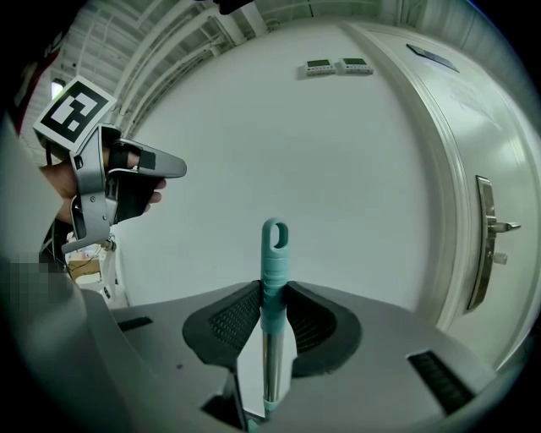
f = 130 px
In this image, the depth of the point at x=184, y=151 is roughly 39.9 cm.
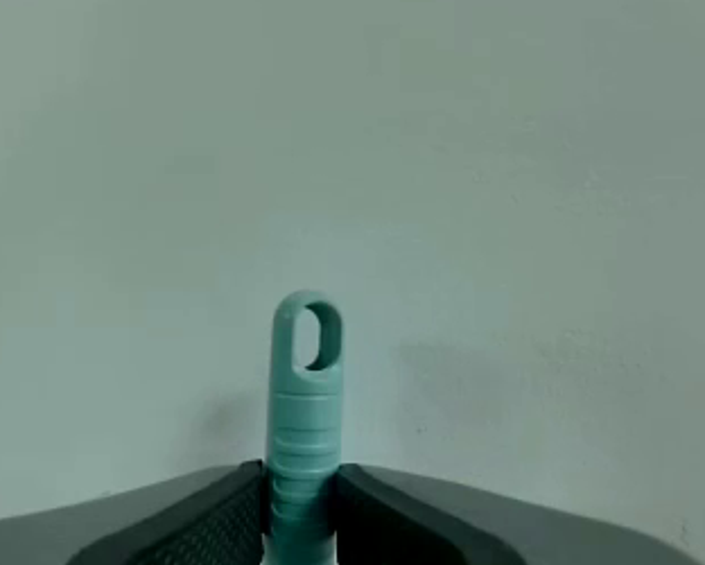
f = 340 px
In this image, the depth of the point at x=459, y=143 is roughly 11.8 cm.
